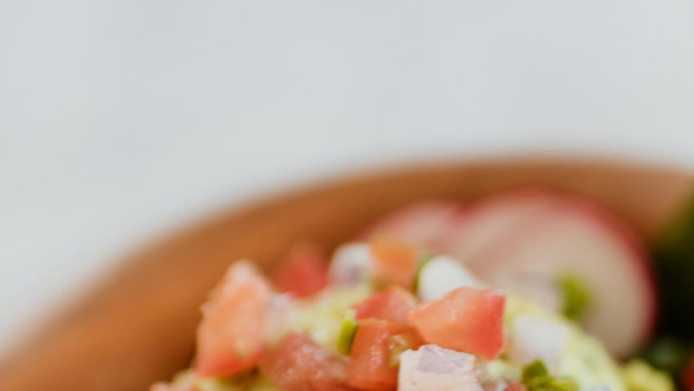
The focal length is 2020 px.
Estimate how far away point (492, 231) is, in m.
0.334
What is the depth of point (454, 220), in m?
0.338
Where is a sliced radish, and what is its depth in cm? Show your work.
Pixel: (565, 256)
Edge pixels: (465, 207), (656, 305)
Size in pixels = sqrt((656 - 465)^2 + (305 - 207)^2) = 215 px
Physical size ≈ 3.5 cm
Distance = focal length * physical size / size in pixels = 2020 * 3.5 / 215 = 32.9 cm
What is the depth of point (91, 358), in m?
0.319
